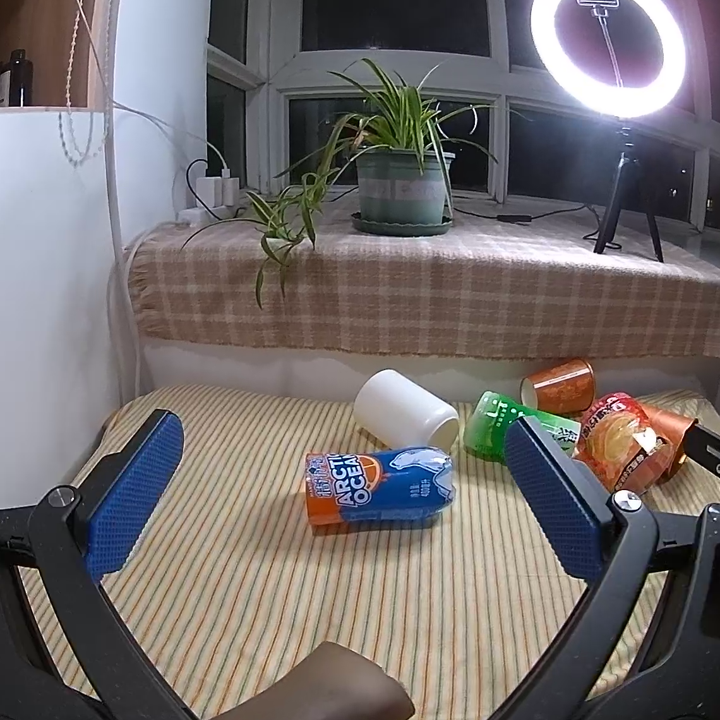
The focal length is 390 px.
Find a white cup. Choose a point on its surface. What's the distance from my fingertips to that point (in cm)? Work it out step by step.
Where the fingertips would meet: pixel (339, 407), depth ≈ 13.1 cm
White cup: pixel (405, 415), depth ≈ 35.3 cm
Forward = object depth - fingertip depth = 35.3 - 13.1 = 22.2 cm
Right of the fingertips ≈ 6.2 cm
Down from the fingertips ≈ 6.8 cm
Straight-line distance = √(forward² + right² + down²) = √(22.2² + 6.2² + 6.8²) = 24.0 cm
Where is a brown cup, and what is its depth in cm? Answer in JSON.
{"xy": [560, 390], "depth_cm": 39.5}
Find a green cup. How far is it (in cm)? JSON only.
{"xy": [497, 431], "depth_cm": 34.0}
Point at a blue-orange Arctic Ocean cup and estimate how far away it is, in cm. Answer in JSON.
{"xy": [380, 491], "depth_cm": 27.5}
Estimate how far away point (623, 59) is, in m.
0.364
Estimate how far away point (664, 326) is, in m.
0.401
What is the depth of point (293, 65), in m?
0.978
